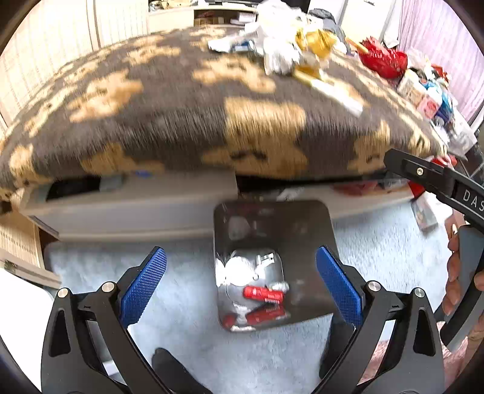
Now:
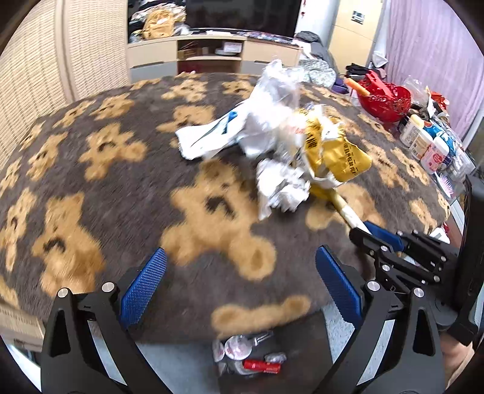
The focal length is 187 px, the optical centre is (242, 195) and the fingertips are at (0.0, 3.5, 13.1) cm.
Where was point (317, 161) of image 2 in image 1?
[303, 45]
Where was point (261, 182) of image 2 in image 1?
[265, 47]
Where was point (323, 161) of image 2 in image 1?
[307, 45]
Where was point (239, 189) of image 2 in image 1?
[250, 62]
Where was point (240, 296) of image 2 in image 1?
[248, 95]
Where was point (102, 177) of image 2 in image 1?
[144, 62]
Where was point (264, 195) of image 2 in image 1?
[268, 54]
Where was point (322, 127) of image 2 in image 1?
[306, 28]
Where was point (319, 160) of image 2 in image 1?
[304, 45]
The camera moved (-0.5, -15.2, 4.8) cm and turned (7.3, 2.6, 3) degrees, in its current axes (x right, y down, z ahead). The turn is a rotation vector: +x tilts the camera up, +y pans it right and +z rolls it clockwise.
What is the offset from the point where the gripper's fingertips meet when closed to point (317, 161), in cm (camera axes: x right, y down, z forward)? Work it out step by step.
In image 1: (303, 45)
Lens distortion: too large to triangulate
Estimated depth ≈ 15.7 cm
Right of the camera ≈ 6.7 cm
Down from the camera ≈ -3.0 cm
Offset = (right, down, depth) - fingertips = (6.7, -3.0, 15.7) - (0.0, 3.5, 13.1) = (6.7, -6.5, 2.6) cm
Between the fingers? no
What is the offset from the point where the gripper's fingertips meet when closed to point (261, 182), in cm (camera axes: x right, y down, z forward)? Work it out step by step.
In image 1: (265, 47)
Lens distortion: too large to triangulate
Estimated depth ≈ 15.7 cm
Right of the camera = (x - centre x) × depth / focal length = (261 - 242) × 15.7 / 187 = 1.6 cm
Down from the camera = (y - centre y) × depth / focal length = (182 - 195) × 15.7 / 187 = -1.1 cm
Offset = (right, down, depth) - fingertips = (1.6, -1.1, 15.7) - (0.0, 3.5, 13.1) = (1.6, -4.6, 2.6) cm
Between the fingers? no
